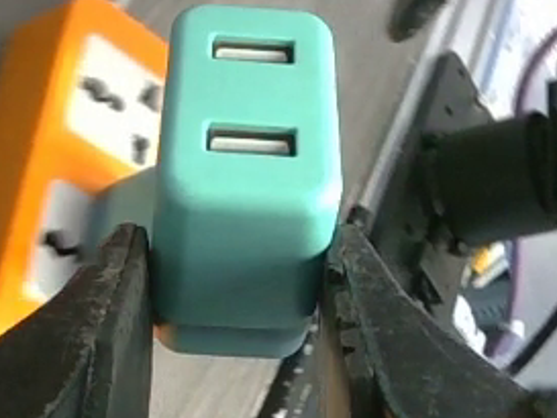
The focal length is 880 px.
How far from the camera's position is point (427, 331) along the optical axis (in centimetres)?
9.9

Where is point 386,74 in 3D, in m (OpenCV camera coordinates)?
(0.058, -0.074, 0.479)

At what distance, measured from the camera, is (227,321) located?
0.14m

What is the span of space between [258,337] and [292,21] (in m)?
0.05

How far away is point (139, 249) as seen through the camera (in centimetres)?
13.1

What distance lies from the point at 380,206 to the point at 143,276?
0.32 metres

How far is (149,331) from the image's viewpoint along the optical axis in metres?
0.14

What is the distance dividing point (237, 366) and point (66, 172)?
0.392 feet

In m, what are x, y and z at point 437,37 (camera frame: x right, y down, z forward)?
(0.098, -0.106, 0.543)

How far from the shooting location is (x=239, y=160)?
0.12 m

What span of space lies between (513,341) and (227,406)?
25.4cm

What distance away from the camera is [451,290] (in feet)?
1.52

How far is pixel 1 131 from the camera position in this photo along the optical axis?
0.25 m

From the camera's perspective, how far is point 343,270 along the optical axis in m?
0.12

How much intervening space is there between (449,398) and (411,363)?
10 millimetres

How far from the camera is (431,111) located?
0.49 metres

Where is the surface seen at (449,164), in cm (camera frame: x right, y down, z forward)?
(8.6, -2.3, 45.0)
